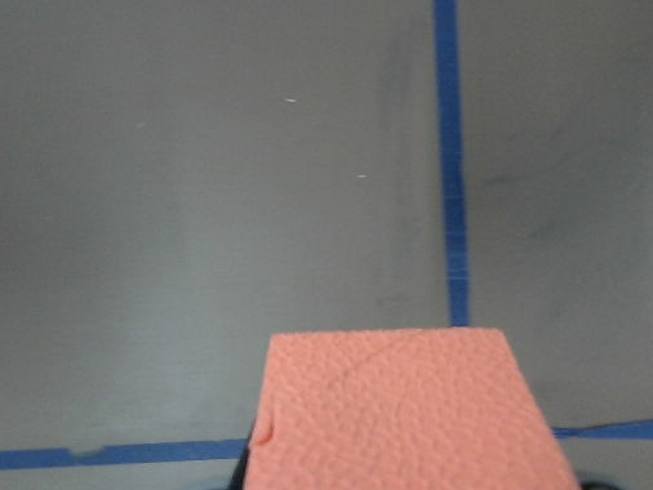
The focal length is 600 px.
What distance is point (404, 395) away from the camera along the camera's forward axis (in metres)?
0.122

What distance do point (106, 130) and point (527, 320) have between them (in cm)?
20.7

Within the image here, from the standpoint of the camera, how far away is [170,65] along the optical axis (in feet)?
0.844

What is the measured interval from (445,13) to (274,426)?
197 mm

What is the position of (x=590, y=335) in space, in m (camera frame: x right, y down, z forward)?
(0.122, 0.042, 0.274)

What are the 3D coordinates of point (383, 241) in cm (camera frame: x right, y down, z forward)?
(2.6, -0.1, 26.9)

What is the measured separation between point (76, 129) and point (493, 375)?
0.214 metres

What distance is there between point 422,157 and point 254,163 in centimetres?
7.4

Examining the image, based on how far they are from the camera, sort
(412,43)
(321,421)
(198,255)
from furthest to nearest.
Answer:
(198,255) > (412,43) > (321,421)

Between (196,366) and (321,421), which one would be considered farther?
(196,366)

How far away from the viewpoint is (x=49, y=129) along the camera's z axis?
10.41 inches

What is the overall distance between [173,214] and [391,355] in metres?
0.163

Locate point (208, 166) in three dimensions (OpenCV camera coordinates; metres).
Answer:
(-0.052, -0.035, 0.265)

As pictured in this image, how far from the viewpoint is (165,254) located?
273 mm

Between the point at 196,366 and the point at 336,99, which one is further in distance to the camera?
the point at 196,366

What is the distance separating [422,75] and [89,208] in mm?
158

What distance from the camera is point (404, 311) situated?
0.902ft

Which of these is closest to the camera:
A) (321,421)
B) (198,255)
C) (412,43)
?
(321,421)

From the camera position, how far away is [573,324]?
273 millimetres

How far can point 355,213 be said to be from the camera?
26.7 centimetres

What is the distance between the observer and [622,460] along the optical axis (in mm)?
286

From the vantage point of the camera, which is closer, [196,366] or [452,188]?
[452,188]

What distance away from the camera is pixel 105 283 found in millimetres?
277
